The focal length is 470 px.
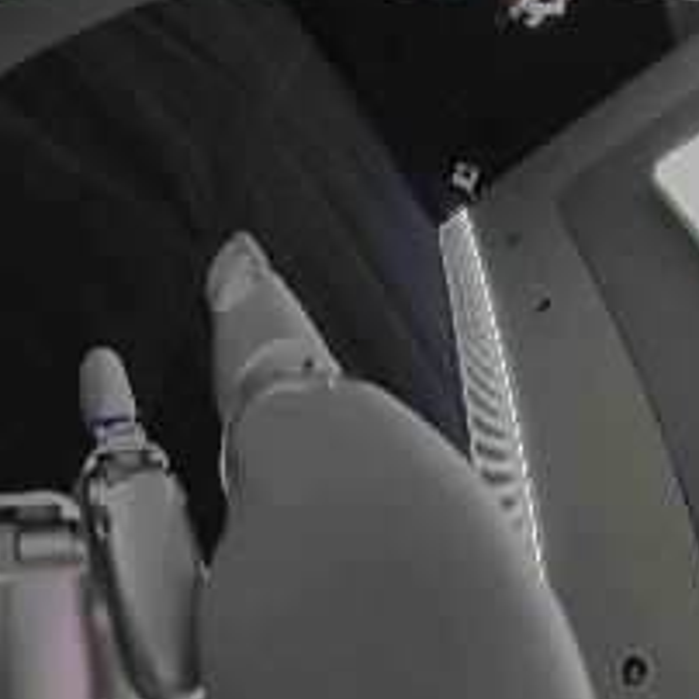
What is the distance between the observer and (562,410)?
6.278 ft

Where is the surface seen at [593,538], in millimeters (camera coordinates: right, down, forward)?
(907, 501, 1552)

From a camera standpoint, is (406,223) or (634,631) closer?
(634,631)

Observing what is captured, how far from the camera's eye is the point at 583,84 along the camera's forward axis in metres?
2.63

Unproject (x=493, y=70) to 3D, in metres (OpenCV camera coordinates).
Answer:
(0.874, -1.296, 2.589)

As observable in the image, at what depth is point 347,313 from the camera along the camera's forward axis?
1573 millimetres

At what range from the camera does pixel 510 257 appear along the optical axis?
258.6cm

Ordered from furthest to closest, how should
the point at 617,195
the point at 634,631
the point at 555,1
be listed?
the point at 617,195, the point at 555,1, the point at 634,631

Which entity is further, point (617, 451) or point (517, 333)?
point (517, 333)

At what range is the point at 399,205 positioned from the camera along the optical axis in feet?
8.32

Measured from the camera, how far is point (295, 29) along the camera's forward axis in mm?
2213

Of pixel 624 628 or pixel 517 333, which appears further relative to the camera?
pixel 517 333

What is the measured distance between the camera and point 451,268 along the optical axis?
2885mm

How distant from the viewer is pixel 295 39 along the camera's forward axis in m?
2.13

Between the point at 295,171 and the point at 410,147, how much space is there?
4.792ft

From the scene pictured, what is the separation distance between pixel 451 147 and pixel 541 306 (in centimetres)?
104.5

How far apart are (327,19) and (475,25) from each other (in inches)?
32.03

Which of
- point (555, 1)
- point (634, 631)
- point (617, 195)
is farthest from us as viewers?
point (617, 195)

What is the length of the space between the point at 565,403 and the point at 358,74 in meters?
1.75

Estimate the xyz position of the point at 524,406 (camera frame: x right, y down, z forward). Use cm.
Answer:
(78.9, 18.3, 205.9)

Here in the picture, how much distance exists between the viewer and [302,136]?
176.3 centimetres

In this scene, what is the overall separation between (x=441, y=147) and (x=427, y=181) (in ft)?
0.69

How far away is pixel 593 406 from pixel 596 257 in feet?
2.17
